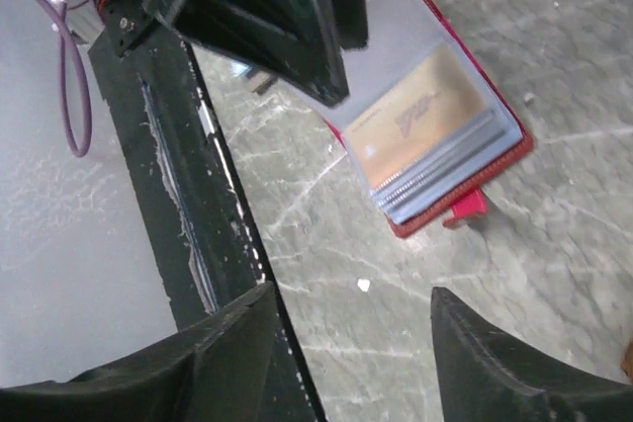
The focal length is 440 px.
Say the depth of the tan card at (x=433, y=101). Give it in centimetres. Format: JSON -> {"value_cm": 26.6}
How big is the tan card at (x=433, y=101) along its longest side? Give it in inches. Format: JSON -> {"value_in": 3.3}
